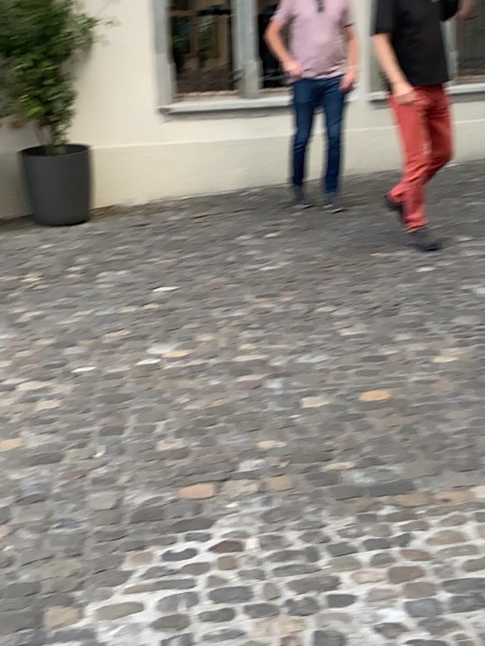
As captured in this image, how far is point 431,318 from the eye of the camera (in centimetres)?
481

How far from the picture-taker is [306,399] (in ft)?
13.2

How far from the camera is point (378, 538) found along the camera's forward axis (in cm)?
295

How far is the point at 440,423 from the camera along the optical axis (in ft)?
12.1

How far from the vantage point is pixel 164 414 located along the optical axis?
397cm

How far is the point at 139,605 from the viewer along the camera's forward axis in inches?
106

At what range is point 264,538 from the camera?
9.83ft

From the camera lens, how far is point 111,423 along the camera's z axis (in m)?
3.91

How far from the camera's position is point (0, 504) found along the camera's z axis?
10.9ft
